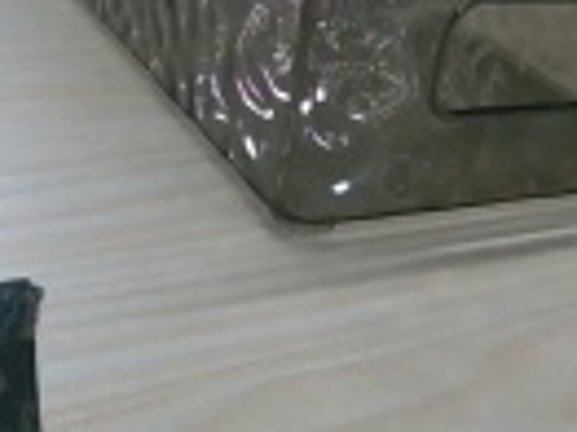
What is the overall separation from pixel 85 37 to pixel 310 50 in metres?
0.153

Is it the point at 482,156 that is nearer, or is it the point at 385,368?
the point at 385,368

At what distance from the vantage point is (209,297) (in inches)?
8.92

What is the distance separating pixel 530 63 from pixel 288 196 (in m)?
0.071

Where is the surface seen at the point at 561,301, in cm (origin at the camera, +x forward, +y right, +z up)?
(24.7, 7.0, -2.2)

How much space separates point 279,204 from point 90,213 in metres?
0.050

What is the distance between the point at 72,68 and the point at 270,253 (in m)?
0.126

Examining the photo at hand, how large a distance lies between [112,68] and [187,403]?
0.175 metres

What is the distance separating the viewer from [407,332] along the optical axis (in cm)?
22.6

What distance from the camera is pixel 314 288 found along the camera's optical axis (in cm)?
23.6

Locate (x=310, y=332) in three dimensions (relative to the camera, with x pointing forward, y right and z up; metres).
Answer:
(0.220, 0.005, -0.027)

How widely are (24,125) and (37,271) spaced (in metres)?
0.079

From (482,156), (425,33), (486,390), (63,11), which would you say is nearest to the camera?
(486,390)

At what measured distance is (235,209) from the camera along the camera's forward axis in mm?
264

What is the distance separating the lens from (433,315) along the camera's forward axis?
0.233 metres

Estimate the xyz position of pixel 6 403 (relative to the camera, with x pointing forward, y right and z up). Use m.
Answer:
(0.084, -0.025, -0.017)

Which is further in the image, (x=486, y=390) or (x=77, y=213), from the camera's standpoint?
(x=77, y=213)

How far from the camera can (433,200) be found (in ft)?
0.893

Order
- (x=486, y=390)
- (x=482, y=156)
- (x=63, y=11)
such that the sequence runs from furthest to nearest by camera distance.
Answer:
1. (x=63, y=11)
2. (x=482, y=156)
3. (x=486, y=390)

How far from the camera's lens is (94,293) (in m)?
0.221

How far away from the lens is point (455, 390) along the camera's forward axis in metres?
0.210

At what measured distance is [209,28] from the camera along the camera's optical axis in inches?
10.92
